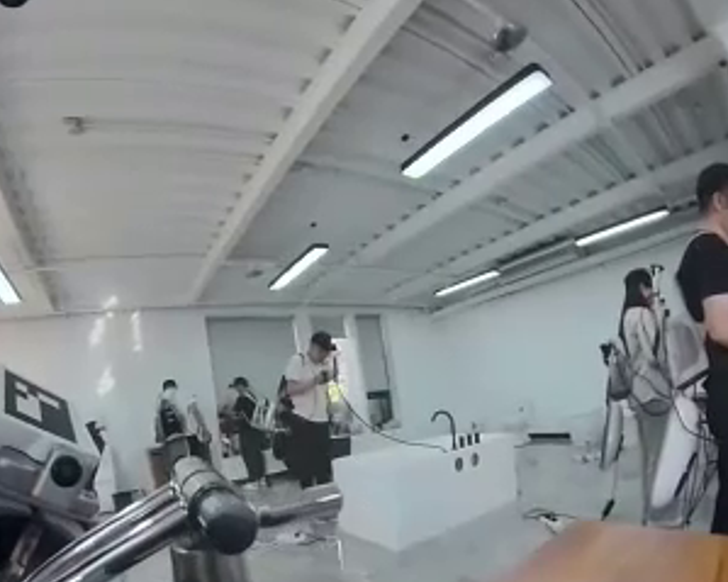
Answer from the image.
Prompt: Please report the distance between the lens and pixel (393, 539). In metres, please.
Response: 2.273

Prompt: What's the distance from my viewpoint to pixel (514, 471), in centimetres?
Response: 322.0

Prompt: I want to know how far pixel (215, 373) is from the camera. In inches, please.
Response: 197.6

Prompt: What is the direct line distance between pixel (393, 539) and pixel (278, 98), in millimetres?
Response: 3122

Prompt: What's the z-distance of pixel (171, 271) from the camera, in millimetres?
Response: 4417

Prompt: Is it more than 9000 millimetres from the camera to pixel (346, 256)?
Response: No.

